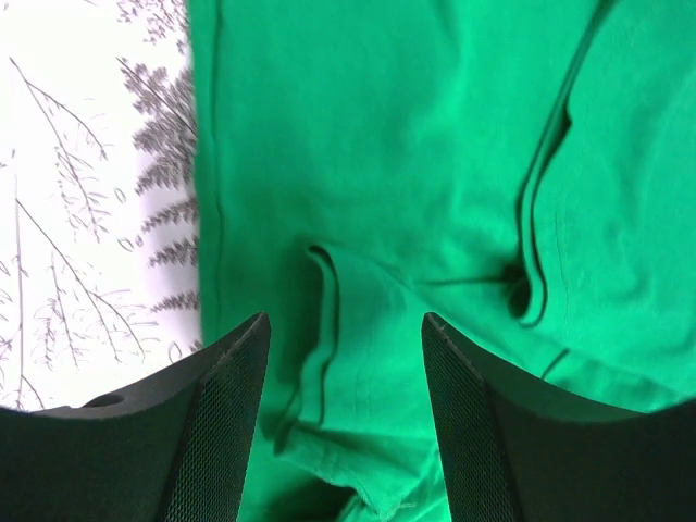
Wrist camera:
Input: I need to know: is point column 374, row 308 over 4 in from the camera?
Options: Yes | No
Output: Yes
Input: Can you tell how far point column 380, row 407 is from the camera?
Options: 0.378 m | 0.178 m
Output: 0.178 m
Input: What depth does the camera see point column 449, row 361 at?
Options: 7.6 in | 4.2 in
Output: 4.2 in
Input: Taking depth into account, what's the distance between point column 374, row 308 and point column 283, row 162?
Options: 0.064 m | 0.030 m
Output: 0.064 m
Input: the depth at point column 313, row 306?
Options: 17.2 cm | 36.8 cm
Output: 17.2 cm
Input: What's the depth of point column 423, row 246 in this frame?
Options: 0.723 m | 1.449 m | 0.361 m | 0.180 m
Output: 0.180 m
